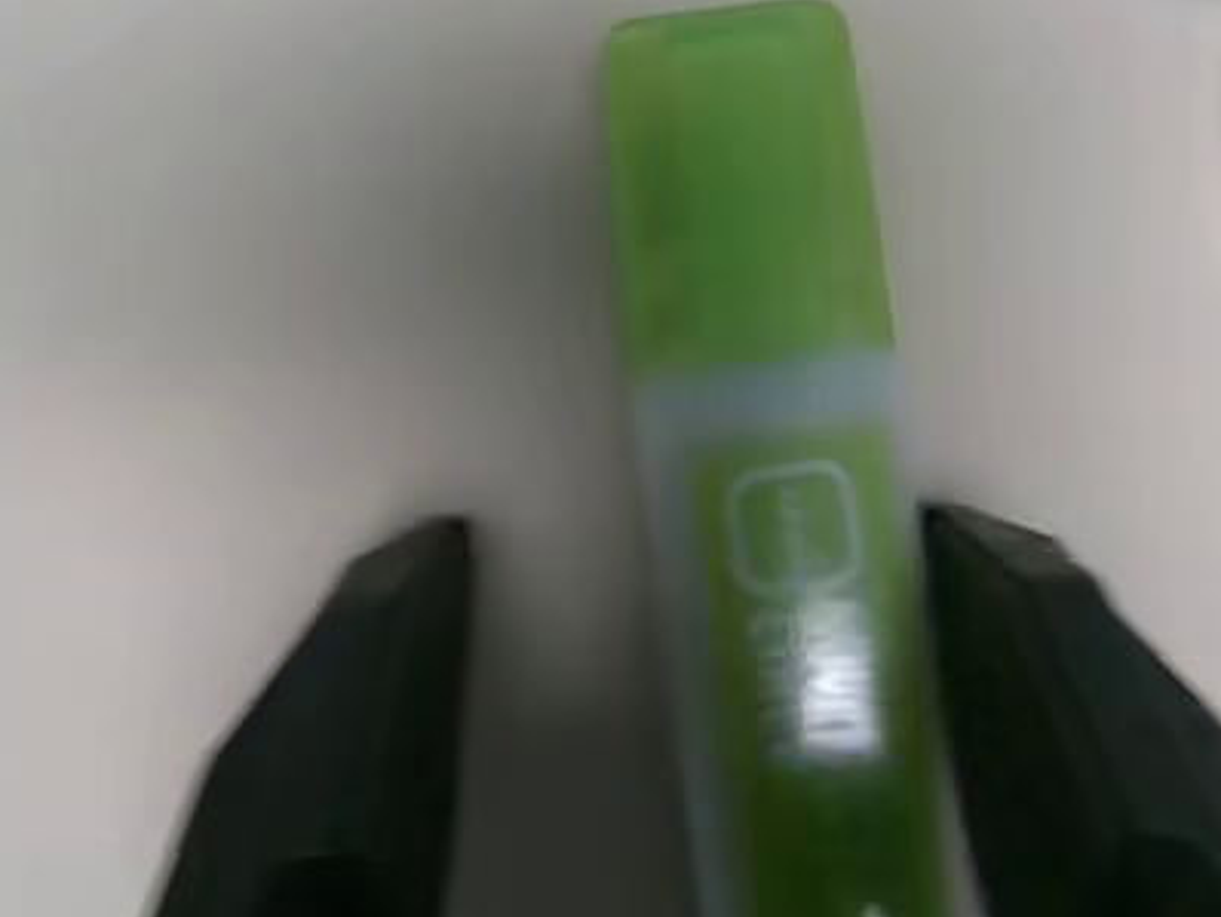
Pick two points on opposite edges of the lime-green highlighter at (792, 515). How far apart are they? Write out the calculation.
True span ≈ 2.5 cm
Opposite edges: (648, 534), (909, 501)
Span in pixels = √((909 - 648)² + (534 - 501)²) = 263 px
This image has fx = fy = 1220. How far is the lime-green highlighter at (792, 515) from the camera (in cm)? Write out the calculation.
Depth = focal length × true span / span in pixels = 1220 × 2.5 / 263 = 11.6 cm
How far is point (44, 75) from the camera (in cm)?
13.0
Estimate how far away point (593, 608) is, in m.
0.126
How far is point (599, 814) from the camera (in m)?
0.125
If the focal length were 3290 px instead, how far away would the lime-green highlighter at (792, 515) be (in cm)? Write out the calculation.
Depth = focal length × true span / span in pixels = 3290 × 2.5 / 263 = 31.3 cm
